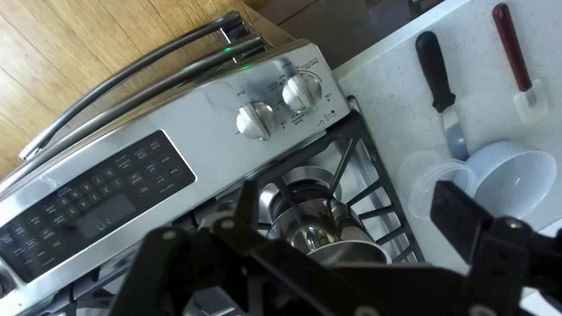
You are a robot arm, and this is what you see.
estimated depth of the spot at pixel <473, 125> - 550 mm
relative depth the spot at pixel <547, 94> wrt the spot at pixel <232, 168> - 105 mm
estimated depth of the spot at pixel <332, 150> - 541 mm
the spot at pixel <412, 187> depth - 513 mm
line length the spot at pixel <332, 150> to the spot at pixel <473, 125> - 247 mm
the spot at pixel <462, 99> depth - 516 mm
real distance the spot at pixel <466, 69> to the spot at pixel <232, 168> - 380 mm
distance from camera to the spot at pixel <466, 69> - 488 mm
